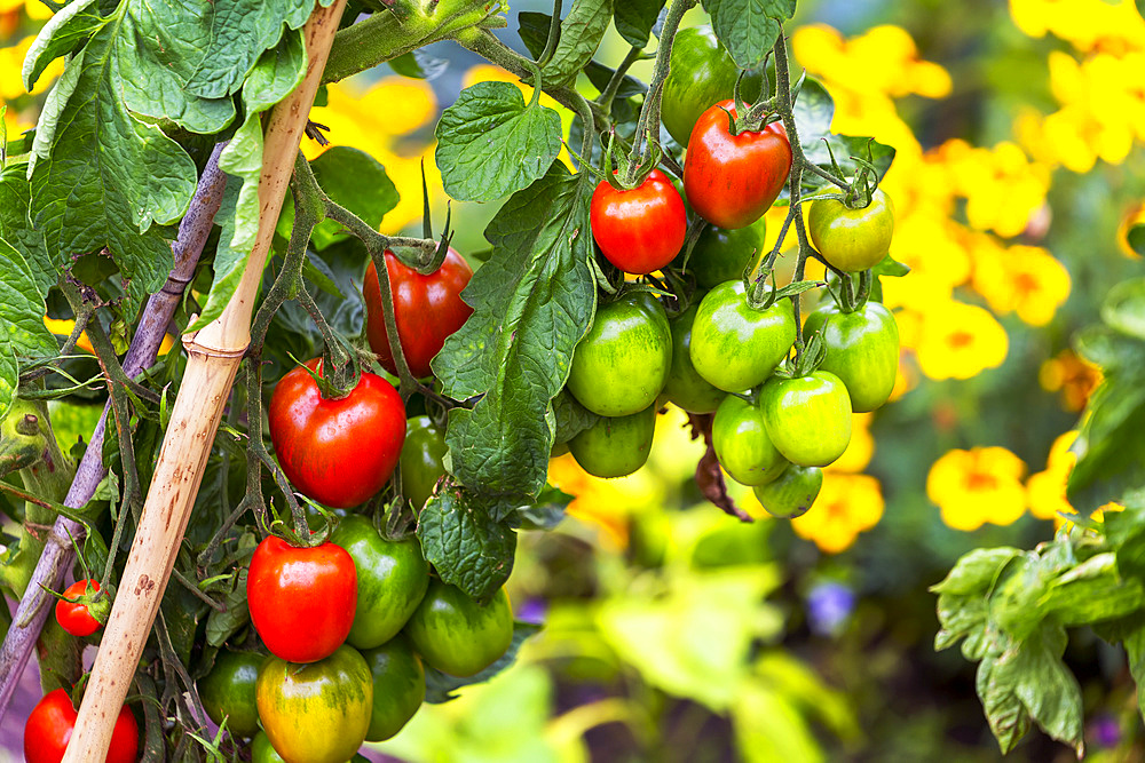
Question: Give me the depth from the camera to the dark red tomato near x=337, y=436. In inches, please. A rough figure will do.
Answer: It's 19 in away.

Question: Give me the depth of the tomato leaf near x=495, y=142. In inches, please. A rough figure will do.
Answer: It's 19 in away.

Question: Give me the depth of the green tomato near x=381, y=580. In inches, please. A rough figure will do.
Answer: It's 20 in away.

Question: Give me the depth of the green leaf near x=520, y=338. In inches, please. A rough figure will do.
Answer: It's 19 in away.

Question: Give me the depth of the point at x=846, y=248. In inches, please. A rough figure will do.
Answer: It's 19 in away.

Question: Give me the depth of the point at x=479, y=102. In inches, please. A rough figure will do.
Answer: It's 19 in away.

